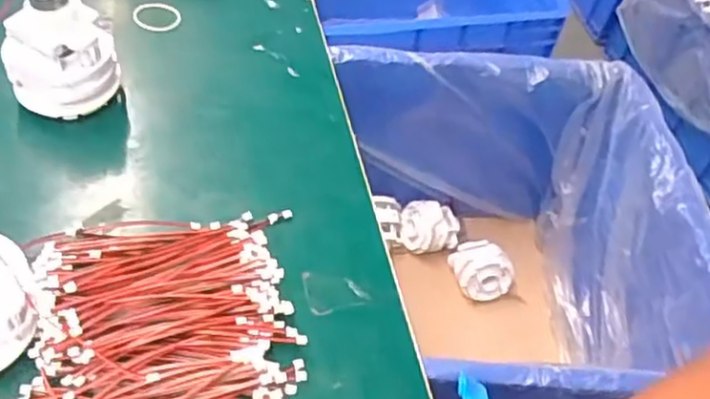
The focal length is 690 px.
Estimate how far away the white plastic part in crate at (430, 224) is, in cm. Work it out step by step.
Opposite edges: (399, 228), (460, 228)
True size ~ 8.6 cm
Size in pixels = 460 - 399 = 61 px
Depth = focal length * true size / size in pixels = 690 * 8.6 / 61 = 97.3 cm
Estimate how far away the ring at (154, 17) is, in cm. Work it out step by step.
Opposite edges: (131, 17), (182, 17)
True size ~ 4.0 cm
Size in pixels = 182 - 131 = 51 px
Depth = focal length * true size / size in pixels = 690 * 4.0 / 51 = 54.1 cm
